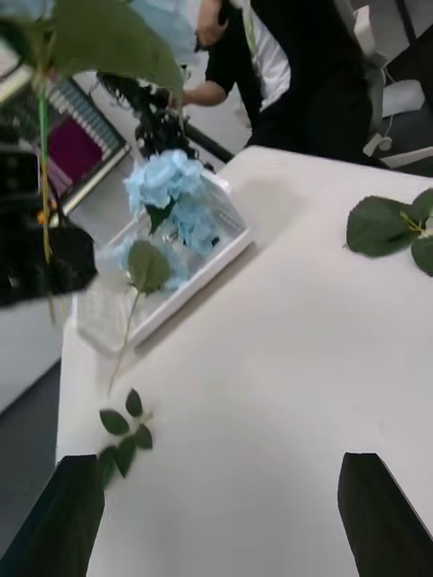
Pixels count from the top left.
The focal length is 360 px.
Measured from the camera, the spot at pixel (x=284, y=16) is 1096 millimeters away.
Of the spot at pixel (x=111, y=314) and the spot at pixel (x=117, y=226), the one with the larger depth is the spot at pixel (x=117, y=226).
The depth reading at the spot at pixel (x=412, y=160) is 1686 millimeters.
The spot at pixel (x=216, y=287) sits 629 millimeters from the camera.
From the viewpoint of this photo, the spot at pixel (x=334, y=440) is 335 millimeters away.
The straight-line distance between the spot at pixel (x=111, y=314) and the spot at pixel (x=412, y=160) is 1649 millimeters.
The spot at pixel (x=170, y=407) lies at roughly 509 millimeters from the camera.
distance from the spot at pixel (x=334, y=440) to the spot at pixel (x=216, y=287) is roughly 346 millimeters
